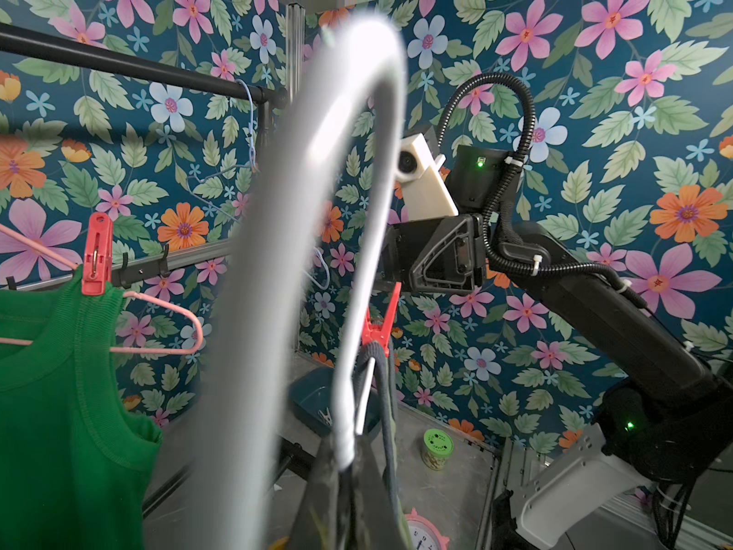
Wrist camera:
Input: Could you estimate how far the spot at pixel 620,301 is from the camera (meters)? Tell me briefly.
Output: About 0.344 meters from the camera.
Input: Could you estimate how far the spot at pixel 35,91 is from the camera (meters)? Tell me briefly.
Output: About 0.431 meters from the camera.
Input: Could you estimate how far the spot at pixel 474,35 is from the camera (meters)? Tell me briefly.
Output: About 0.623 meters from the camera.
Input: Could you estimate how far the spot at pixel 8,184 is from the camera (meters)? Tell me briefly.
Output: About 0.432 meters from the camera.
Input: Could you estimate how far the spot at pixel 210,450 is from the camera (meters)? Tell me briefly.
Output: About 0.044 meters from the camera.
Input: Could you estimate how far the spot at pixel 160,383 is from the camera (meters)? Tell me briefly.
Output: About 0.725 meters from the camera.
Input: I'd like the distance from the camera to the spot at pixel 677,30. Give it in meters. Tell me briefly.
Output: About 0.495 meters from the camera.
